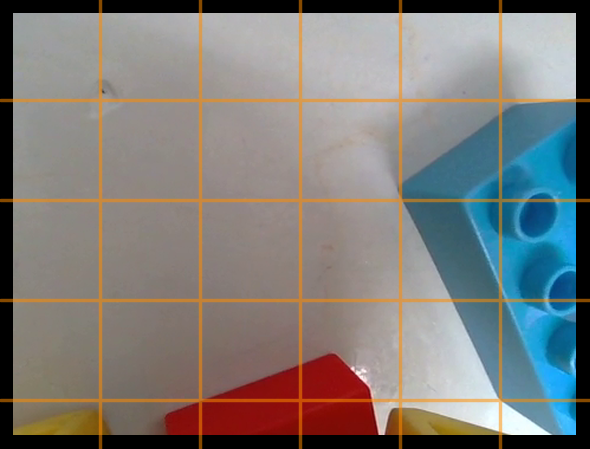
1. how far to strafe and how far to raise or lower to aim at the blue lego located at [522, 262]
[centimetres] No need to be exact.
5 centimetres to the right, 4 centimetres up
